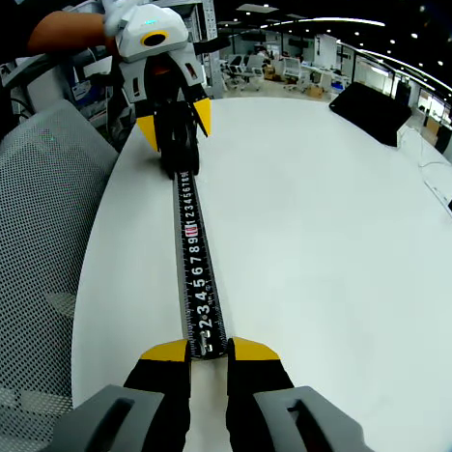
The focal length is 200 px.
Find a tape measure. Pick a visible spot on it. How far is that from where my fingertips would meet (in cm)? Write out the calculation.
Where the fingertips would meet: pixel (215, 331), depth: about 12.5 cm
Tape measure: pixel (206, 335), depth: about 11.6 cm
Forward = object depth - fingertip depth = 11.6 - 12.5 = -0.9 cm
Right of the fingertips: about -0.6 cm
Down from the fingertips: about -0.2 cm
Total distance = sqrt(forward^2 + right^2 + down^2) = sqrt((-0.9)^2 + (-0.6)^2 + (-0.2)^2) = 1.1 cm
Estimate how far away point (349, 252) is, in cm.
15.6
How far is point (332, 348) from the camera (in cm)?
11.2
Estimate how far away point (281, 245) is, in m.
0.170
